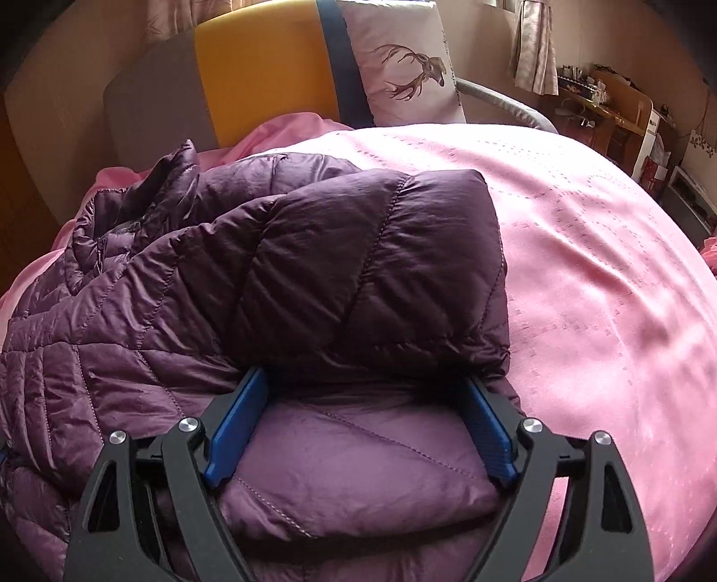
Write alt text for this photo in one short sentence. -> Two gripper fingers with blue pads reach into a folded purple quilted jacket on a pink bed.
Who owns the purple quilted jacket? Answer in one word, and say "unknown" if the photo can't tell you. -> Unknown
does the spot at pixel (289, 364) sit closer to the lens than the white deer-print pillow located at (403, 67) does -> Yes
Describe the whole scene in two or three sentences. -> A shiny purple quilted jacket lies folded on a bed with pink bedding, and a dark gripper with blue pads is touching it. Behind it are a grey, yellow and blue headboard and a white pillow with a deer print. A cluttered wooden desk stands in the far right corner, near a curtain.
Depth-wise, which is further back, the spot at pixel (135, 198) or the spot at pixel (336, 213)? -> spot at pixel (135, 198)
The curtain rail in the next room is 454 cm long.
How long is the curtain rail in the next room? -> The curtain rail in the next room is 454 cm long.
